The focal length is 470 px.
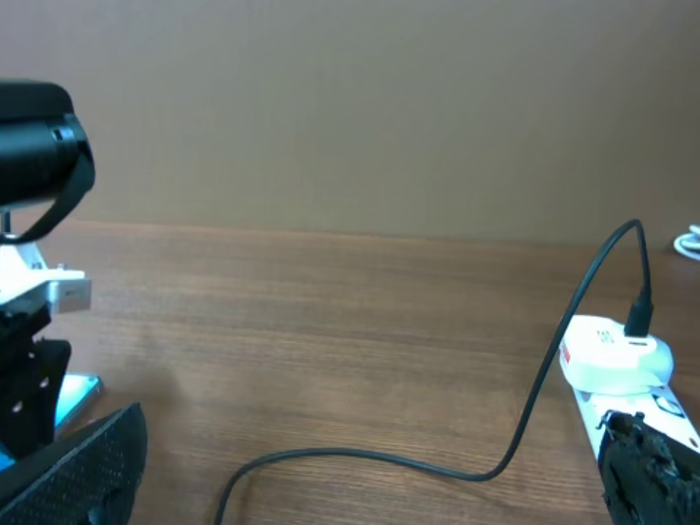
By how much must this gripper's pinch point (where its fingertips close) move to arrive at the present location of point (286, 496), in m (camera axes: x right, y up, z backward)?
(-0.043, -0.108, -0.194)

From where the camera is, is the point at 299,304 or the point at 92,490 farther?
the point at 299,304

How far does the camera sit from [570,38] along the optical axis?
508 millimetres

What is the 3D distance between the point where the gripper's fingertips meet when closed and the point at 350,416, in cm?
26.4

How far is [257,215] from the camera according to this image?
2.175 ft

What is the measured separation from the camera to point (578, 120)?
1.790 feet

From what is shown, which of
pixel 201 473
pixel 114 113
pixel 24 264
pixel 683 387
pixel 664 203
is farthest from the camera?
pixel 114 113

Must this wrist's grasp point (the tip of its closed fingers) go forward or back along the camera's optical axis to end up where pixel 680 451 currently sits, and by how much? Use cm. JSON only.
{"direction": "back", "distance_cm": 2.3}

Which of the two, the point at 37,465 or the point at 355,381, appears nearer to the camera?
the point at 37,465

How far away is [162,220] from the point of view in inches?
27.18

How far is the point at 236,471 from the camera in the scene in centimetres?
30.4

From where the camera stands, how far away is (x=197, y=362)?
407mm

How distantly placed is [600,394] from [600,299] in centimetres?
19.6

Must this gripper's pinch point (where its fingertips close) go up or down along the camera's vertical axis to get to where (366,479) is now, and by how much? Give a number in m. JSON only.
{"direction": "down", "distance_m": 0.102}

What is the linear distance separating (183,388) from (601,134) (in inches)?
20.80

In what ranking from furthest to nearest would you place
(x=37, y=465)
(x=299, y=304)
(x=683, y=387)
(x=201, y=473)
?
(x=299, y=304), (x=683, y=387), (x=201, y=473), (x=37, y=465)

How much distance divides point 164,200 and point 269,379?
39.5 cm

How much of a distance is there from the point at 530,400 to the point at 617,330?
0.08 m

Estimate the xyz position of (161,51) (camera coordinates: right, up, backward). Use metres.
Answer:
(-0.228, 0.256, -0.583)

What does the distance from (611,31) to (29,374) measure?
1.989 ft

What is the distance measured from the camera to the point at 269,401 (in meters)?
0.36

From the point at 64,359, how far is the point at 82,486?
0.850ft

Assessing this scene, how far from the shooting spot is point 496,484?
29.1cm

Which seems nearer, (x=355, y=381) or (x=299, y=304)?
(x=355, y=381)

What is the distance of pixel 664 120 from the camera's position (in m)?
0.53

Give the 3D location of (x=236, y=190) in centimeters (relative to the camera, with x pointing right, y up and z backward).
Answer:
(-15.3, 9.8, -65.1)

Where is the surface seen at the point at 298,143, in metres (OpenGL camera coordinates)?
(-0.065, 0.152, -0.608)
